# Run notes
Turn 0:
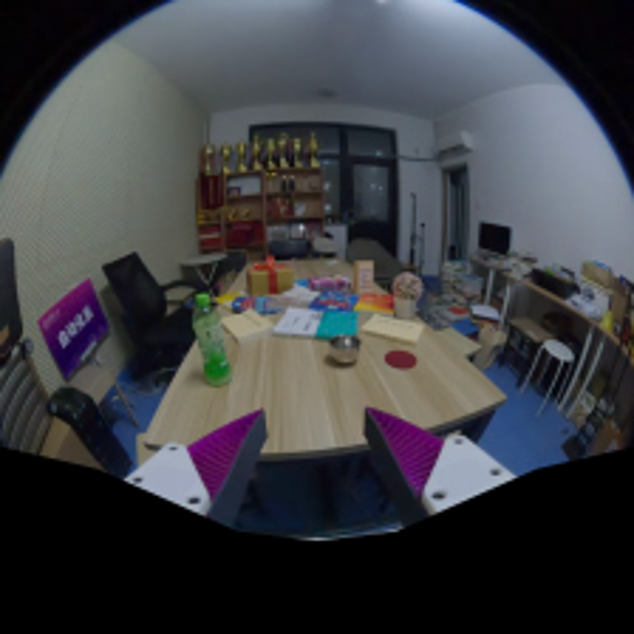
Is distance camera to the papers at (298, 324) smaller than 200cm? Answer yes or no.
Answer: yes
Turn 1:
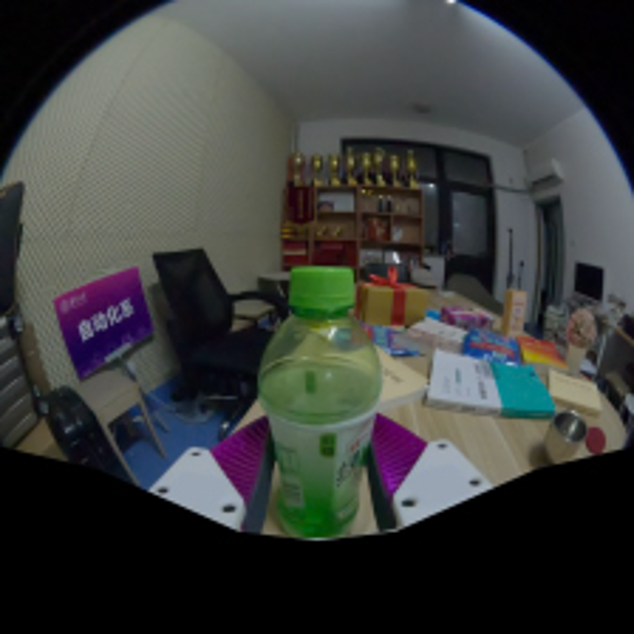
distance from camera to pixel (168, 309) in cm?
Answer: 139.6
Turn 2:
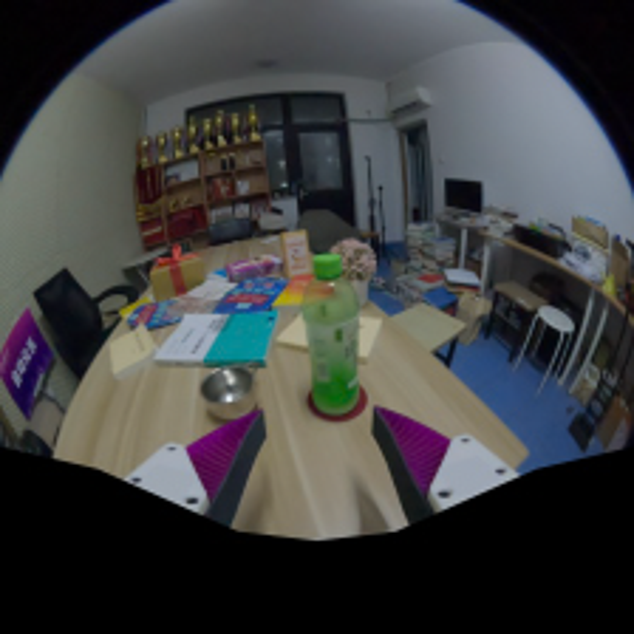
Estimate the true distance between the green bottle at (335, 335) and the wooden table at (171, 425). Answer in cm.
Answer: 29.6
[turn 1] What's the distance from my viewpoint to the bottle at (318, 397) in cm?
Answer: 8.7
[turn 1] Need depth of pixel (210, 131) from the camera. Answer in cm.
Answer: 136.0
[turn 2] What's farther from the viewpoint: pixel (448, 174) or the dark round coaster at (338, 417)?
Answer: pixel (448, 174)
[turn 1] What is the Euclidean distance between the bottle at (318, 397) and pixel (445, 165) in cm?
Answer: 383.7
